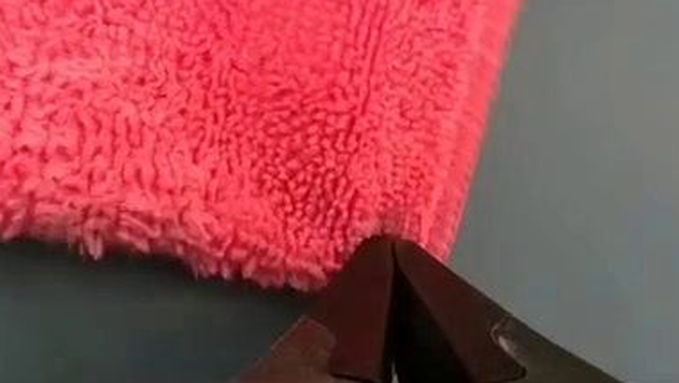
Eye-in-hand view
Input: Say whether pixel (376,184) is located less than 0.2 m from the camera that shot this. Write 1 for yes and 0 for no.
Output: 1
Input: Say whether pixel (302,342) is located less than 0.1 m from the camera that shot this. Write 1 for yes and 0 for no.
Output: 1
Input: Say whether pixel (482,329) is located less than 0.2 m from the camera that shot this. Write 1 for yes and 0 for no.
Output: 1
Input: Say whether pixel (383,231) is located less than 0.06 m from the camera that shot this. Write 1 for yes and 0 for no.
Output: 0
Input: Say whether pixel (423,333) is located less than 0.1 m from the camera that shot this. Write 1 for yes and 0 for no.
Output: 1
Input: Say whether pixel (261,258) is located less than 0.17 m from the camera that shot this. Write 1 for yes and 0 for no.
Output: 1
